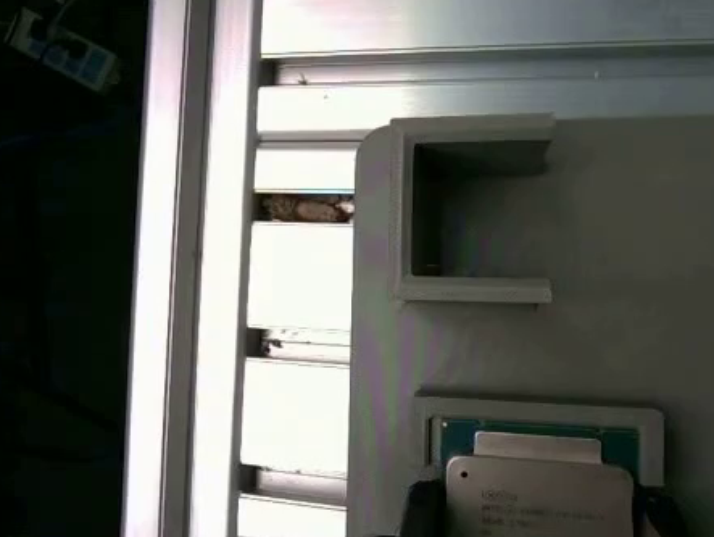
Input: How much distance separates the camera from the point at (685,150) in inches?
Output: 6.3 inches
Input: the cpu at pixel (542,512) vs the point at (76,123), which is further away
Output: The point at (76,123)
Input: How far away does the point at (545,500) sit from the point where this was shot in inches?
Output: 6.0 inches
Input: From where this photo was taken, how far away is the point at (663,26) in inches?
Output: 6.7 inches
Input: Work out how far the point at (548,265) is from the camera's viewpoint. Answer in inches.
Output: 6.5 inches
